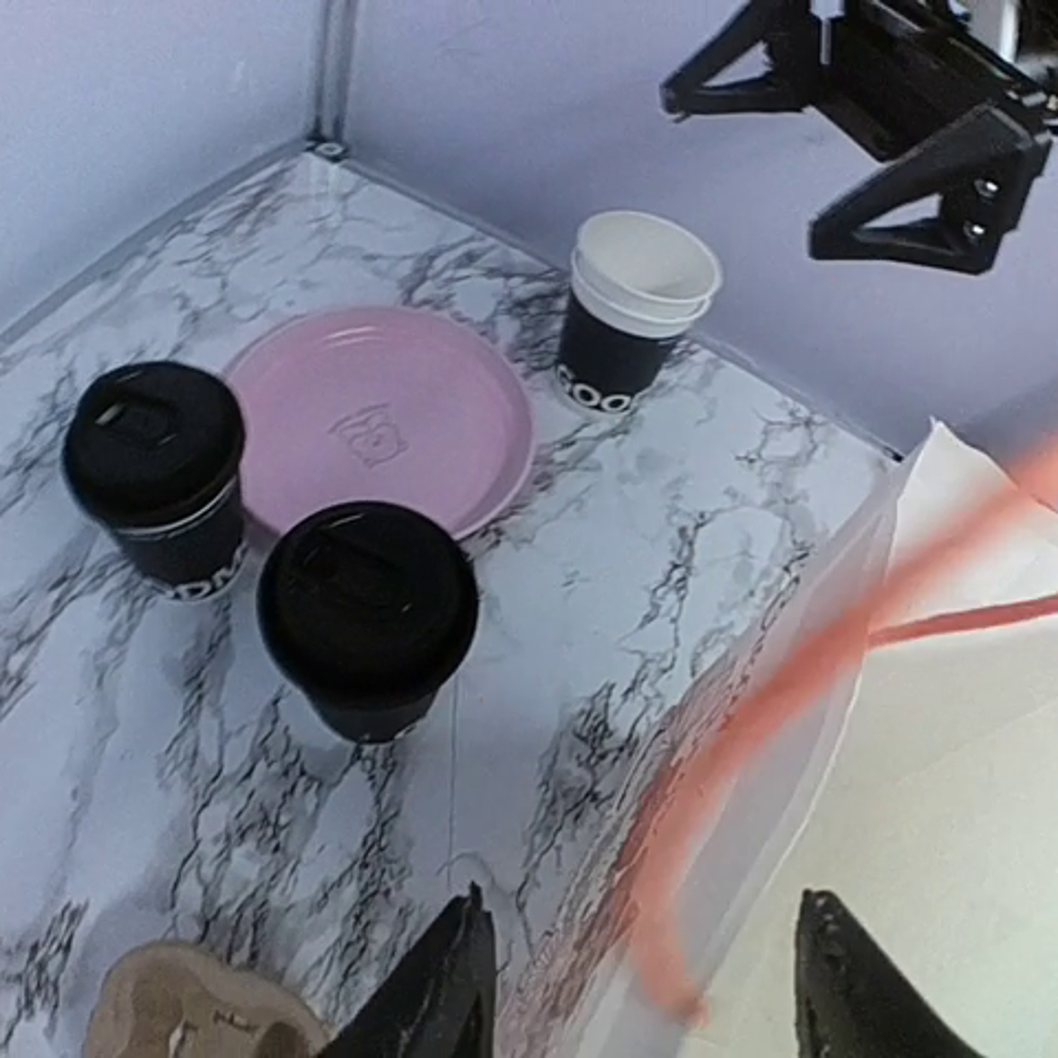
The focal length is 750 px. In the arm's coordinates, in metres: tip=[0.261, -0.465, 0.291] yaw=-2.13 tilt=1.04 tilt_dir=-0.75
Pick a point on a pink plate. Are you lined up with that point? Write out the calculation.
Pink plate: pixel (391, 406)
Where the gripper would land if lowered vertically: (475, 962)
Offset right in the image ≈ -0.086 m
Offset up in the image ≈ 0.321 m
Image right, in the arm's axes = (cos(yaw), sin(yaw)) = (cos(-2.13), sin(-2.13)) = (-0.531, -0.848)
Image up, in the arm's axes = (-sin(yaw), cos(yaw)) = (0.848, -0.531)
Move = offset right × image right + offset up × image up = -0.086 × (-0.531, -0.848) + 0.321 × (0.848, -0.531) = (0.318, -0.098) m
Goal = tip + move = (0.261, -0.465) + (0.318, -0.098) = (0.579, -0.563) m
Length of the move = √(0.318² + (-0.098)²) = 0.333 m
Lined up (within 0.02 m)? 0.333 ≥ 0.02, so no
